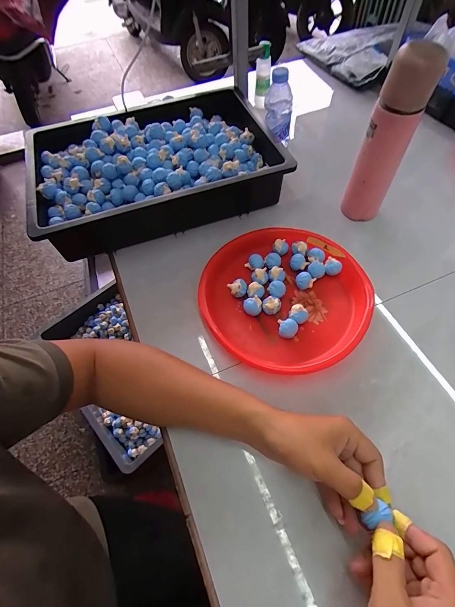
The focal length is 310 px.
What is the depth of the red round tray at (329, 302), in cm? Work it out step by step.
Edge pixels: (197, 300), (374, 301)
Real size ≈ 27.8 cm
Apparent size = √((374 − 197)² + (301 − 300)²) = 177 px
Depth = focal length × real size ÷ apparent size = 310 × 27.8 ÷ 177 = 48.7 cm
